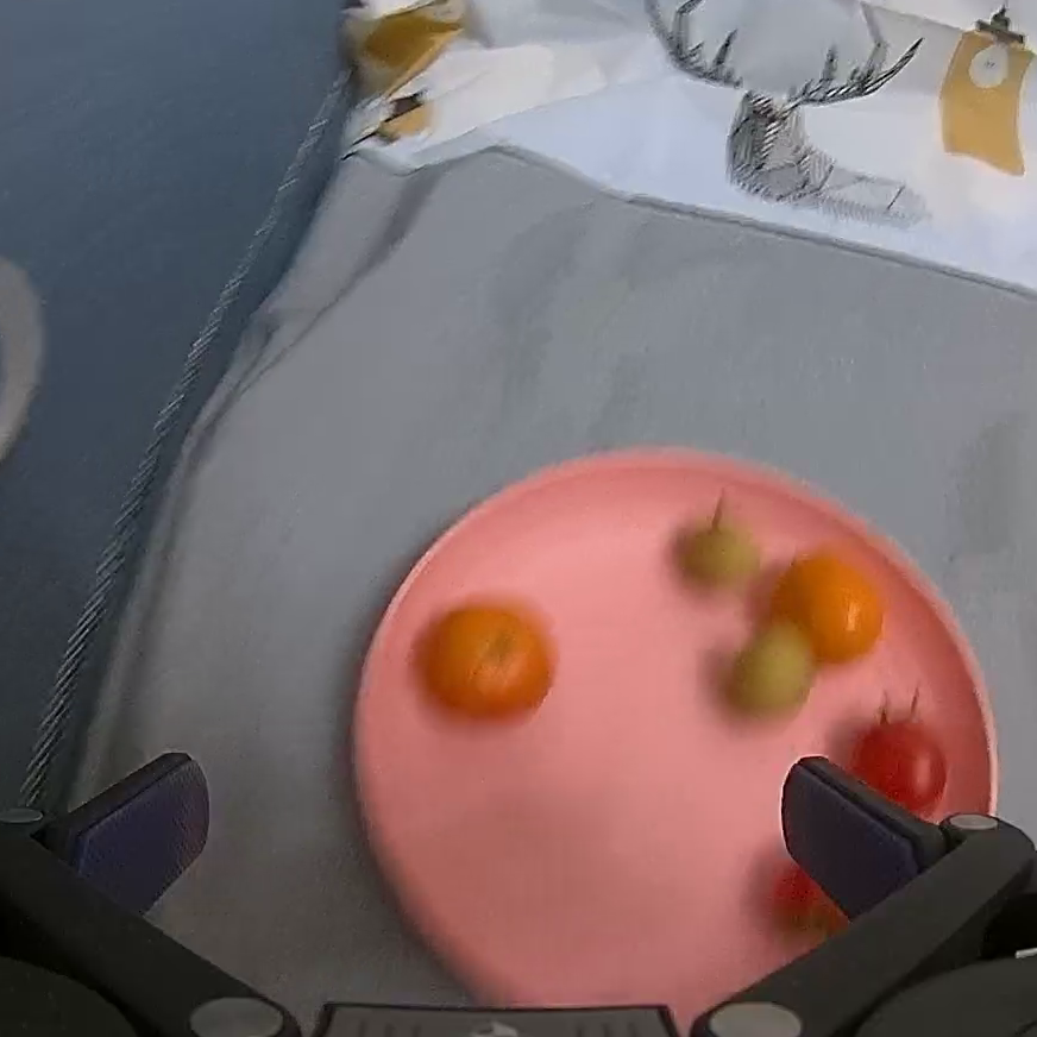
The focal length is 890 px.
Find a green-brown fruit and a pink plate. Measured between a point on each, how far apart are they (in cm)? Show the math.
Green-brown fruit: pixel (772, 676), depth ~ 26.7 cm
Pink plate: pixel (586, 853), depth ~ 25.0 cm
Difference in the image plane ~ 7.8 cm
Depth difference = 26.7 - 25.0 = 1.7 cm
Straight-line distance = sqrt(difference in the image plane**2 + depth difference**2) = sqrt(7.8**2 + 1.7**2) = 8.0 cm
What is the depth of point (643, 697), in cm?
28.0
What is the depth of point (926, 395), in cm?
37.4
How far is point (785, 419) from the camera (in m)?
0.36
